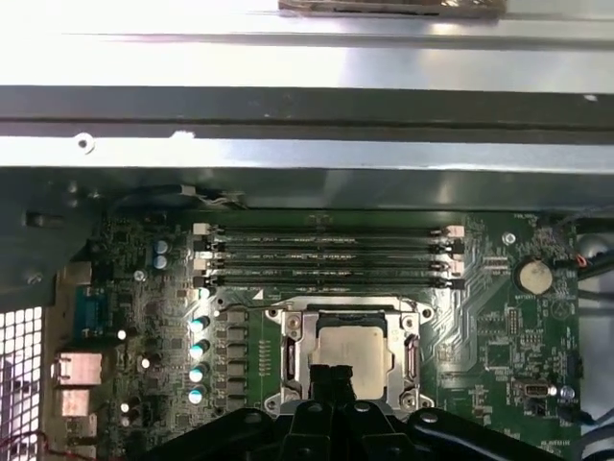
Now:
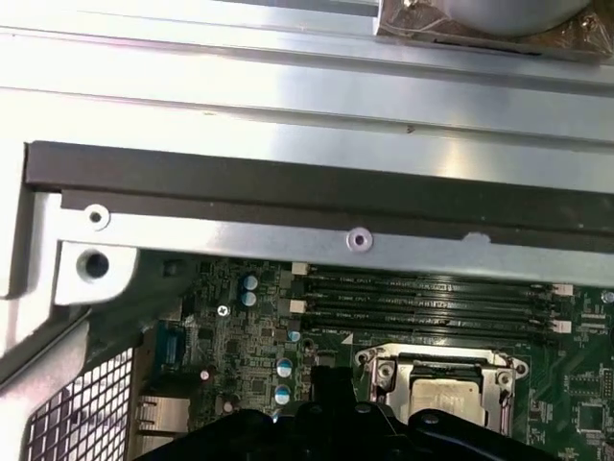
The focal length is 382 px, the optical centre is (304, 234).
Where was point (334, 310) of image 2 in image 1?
[243, 268]
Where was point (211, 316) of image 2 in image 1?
[130, 281]
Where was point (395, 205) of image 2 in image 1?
[110, 112]
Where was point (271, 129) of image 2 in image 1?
hidden
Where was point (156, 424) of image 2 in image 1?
[72, 379]
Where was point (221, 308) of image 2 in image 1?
[137, 273]
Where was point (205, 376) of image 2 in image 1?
[123, 336]
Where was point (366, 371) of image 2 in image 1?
[276, 323]
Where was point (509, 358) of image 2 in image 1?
[413, 303]
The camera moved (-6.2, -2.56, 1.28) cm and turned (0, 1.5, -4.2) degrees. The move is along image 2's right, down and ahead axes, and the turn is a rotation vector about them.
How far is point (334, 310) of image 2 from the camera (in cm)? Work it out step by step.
Same point in image 1: (243, 268)
Lens distortion: small
Corrected for the turn = (243, 268) rotated by (0, -1.5, 4.2) degrees = (230, 263)
Shift in x = 230 - 334 = -104 px
Pixels from centre = 230 - 304 = -74 px
Depth = (focal length * move right - pixels from centre * move ahead) / shift = (382 * (-6.2) - (-74) * 1.28) / (-104) = (-2368.4 - (-94.72)) / (-104) = -2273.68 / (-104) = 21.9 cm
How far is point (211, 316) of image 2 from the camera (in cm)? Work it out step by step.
Same point in image 1: (130, 281)
Lens distortion: small
Corrected for the turn = (130, 281) rotated by (0, -1.5, 4.2) degrees = (115, 268)
Shift in x = 115 - 211 = -96 px
Pixels from centre = 115 - 304 = -189 px
Depth = (focal length * move right - pixels from centre * move ahead) / shift = (382 * (-6.2) - (-189) * 1.28) / (-96) = (-2368.4 - (-241.92)) / (-96) = -2126.48 / (-96) = 22.2 cm
